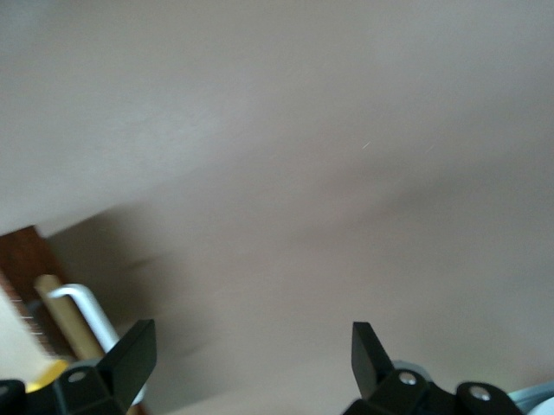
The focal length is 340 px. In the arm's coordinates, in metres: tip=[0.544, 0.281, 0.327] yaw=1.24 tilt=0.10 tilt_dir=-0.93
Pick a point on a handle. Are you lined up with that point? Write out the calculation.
Handle: pixel (82, 308)
Where the gripper would land: (282, 205)
Offset right in the image ~ -0.221 m
Offset up in the image ~ -0.092 m
Image right, in the arm's axes = (cos(yaw), sin(yaw)) = (cos(1.24), sin(1.24)) = (0.325, 0.946)
Image up, in the arm's axes = (-sin(yaw), cos(yaw)) = (-0.946, 0.325)
Move = offset right * image right + offset up * image up = -0.221 * (0.325, 0.946) + (-0.092) * (-0.946, 0.325) = (0.015, -0.239) m
Target = tip + move = (0.544, 0.281) + (0.015, -0.239) = (0.559, 0.042) m
Distance to move = sqrt(0.015**2 + (-0.239)**2) = 0.239 m
Lined up (within 0.02 m)? 0.239 >= 0.02, so no
